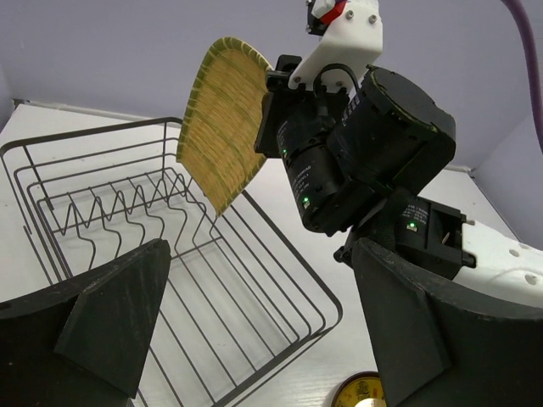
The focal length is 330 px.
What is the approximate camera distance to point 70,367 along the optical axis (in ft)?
0.255

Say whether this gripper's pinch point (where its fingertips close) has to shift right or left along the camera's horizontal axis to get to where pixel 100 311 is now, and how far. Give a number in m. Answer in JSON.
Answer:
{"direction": "left", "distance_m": 0.042}

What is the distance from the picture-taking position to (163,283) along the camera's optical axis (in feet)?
0.469

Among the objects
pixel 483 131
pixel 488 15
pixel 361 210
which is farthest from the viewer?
pixel 483 131

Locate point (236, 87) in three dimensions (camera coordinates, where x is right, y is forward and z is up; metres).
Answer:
(-0.047, 0.409, 0.149)

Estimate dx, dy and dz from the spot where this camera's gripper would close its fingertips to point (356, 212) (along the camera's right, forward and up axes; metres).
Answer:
(0.066, 0.090, 0.013)

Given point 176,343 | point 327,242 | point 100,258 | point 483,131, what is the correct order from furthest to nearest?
1. point 483,131
2. point 327,242
3. point 100,258
4. point 176,343

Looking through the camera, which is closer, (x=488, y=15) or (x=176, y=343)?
(x=176, y=343)

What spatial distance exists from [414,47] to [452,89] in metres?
0.166

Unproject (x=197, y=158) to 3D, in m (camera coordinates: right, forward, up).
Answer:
(-0.111, 0.479, 0.072)

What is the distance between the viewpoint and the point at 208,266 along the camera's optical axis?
49.1cm

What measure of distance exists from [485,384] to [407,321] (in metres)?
0.030

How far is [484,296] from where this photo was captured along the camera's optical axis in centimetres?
8.1

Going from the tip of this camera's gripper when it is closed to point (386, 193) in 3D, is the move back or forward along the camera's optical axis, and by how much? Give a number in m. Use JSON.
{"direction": "forward", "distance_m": 0.073}

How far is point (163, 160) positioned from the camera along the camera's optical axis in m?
0.581

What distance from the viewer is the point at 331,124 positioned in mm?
264

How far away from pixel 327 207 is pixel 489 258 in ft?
0.388

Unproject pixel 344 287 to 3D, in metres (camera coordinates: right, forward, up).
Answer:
(0.116, 0.545, -0.131)

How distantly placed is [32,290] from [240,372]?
0.272 m

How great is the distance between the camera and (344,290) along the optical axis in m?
0.541

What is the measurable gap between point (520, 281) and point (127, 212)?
494 millimetres

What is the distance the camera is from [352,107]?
211mm

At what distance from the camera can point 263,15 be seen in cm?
59.2

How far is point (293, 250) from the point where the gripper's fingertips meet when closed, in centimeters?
28.5

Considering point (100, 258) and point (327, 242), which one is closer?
point (100, 258)

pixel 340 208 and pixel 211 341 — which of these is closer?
pixel 340 208
